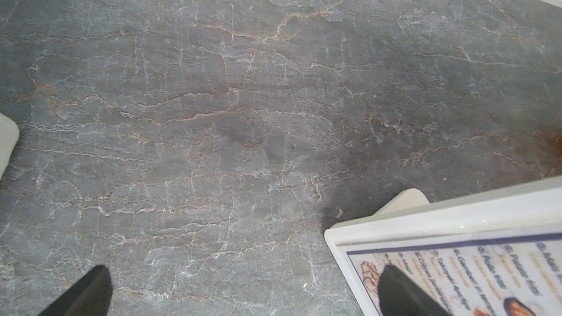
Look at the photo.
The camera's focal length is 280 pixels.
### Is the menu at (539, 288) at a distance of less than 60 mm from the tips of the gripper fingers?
No

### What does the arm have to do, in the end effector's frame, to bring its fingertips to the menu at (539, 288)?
138 mm right, then 33 mm down, then 20 mm forward

